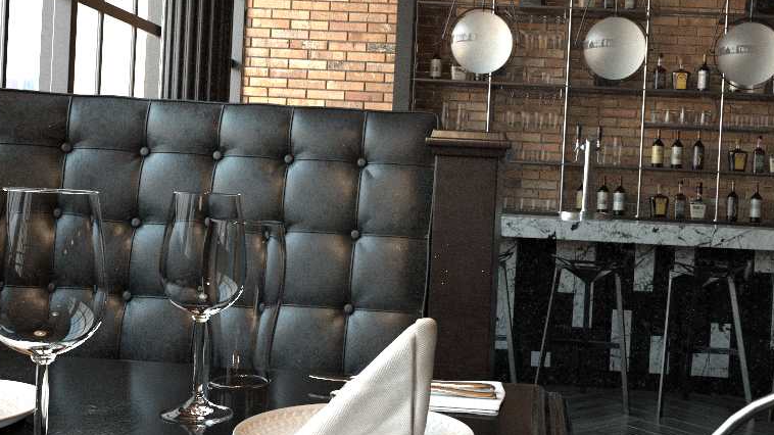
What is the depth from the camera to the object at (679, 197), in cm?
674.2
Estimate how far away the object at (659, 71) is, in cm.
674.1
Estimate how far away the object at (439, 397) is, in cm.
114.3
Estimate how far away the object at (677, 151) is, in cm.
677.1
